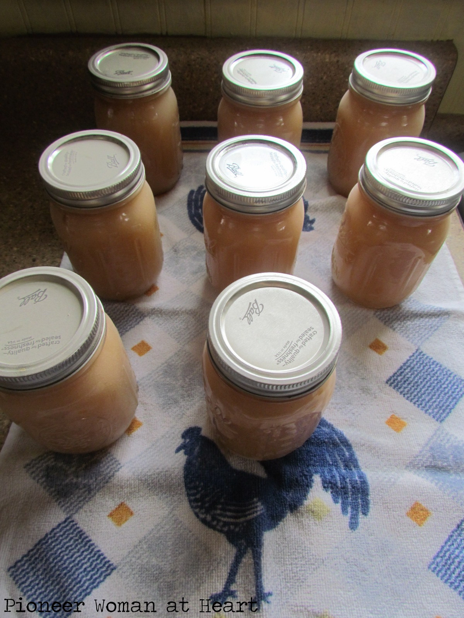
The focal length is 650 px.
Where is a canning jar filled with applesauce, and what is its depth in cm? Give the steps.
Location: (270, 363)
Edges: (255, 458), (283, 274)
Apparent span = sqrt((283 - 255)^2 + (458 - 274)^2) = 186 px
Physical span ≈ 11.2 cm
Distance from the camera = focal length * physical span / apparent span = 650 * 11.2 / 186 = 39.1 cm
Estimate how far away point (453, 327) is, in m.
0.504
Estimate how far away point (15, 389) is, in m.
0.366
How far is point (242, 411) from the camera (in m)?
0.387
